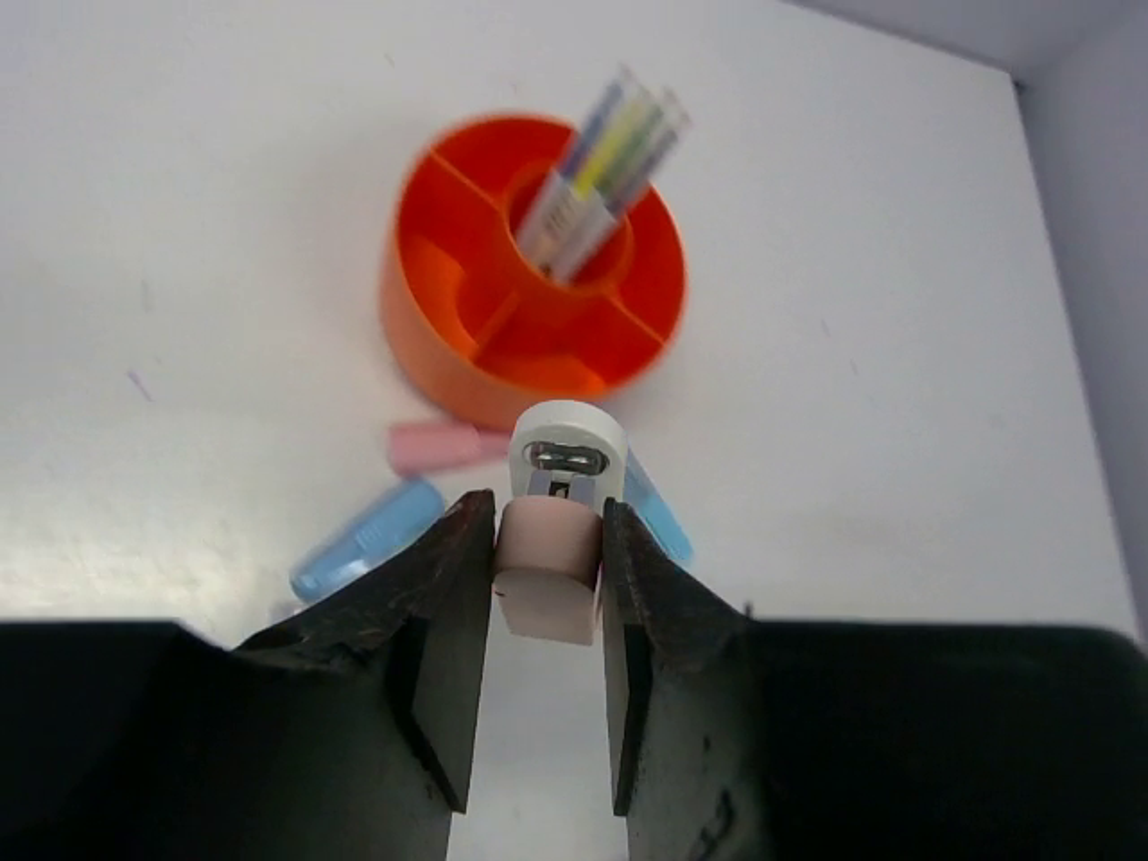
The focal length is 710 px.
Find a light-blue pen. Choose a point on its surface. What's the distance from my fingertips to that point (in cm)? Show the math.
Where the fingertips would meet: pixel (545, 516), depth ≈ 14.9 cm
Light-blue pen: pixel (404, 512), depth ≈ 36.2 cm
Ahead = object depth - fingertip depth = 36.2 - 14.9 = 21.3 cm
Right of the fingertips ≈ -8.1 cm
Down from the fingertips ≈ 2.2 cm
Distance = sqrt(ahead^2 + right^2 + down^2) = sqrt(21.3^2 + (-8.1)^2 + 2.2^2) = 22.9 cm
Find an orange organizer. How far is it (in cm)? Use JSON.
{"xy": [456, 259], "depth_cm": 35.9}
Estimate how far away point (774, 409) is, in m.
0.486
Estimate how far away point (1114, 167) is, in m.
0.647
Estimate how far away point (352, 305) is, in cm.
39.1
